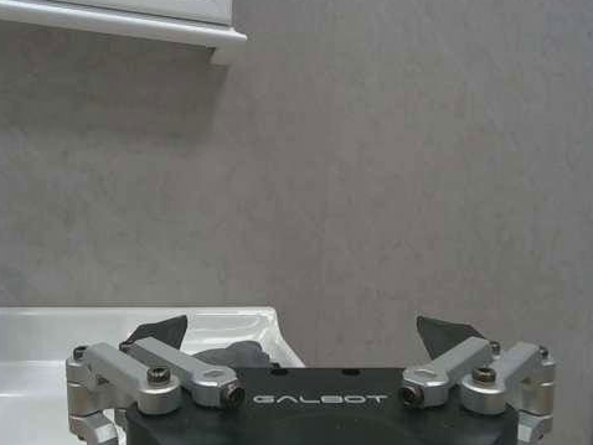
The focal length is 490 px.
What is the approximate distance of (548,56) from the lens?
0.863m

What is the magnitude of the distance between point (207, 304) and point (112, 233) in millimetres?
173

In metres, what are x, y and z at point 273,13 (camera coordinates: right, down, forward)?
(-0.034, -0.314, 0.712)

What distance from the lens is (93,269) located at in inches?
26.30

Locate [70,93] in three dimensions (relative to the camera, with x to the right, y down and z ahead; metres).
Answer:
(-0.308, -0.176, 0.639)

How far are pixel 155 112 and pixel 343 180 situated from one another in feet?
0.992

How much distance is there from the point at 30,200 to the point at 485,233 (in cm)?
72.6

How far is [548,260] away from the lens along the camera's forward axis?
2.950 ft

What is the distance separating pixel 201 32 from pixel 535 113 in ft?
2.008

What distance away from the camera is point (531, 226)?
0.882 m

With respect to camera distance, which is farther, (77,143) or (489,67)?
(489,67)

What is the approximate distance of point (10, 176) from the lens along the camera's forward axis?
0.626 metres

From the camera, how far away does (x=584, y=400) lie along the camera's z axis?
37.38 inches

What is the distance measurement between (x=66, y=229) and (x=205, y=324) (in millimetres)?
234

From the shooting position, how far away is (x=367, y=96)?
2.523 feet

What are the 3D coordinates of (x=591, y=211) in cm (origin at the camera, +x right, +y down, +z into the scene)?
(55.2, -2.1, 91.8)

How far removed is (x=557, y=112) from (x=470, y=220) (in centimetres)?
26.1

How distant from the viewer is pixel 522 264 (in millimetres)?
884

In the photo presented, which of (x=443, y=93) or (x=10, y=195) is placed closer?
(x=10, y=195)

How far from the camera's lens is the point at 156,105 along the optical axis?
0.675m
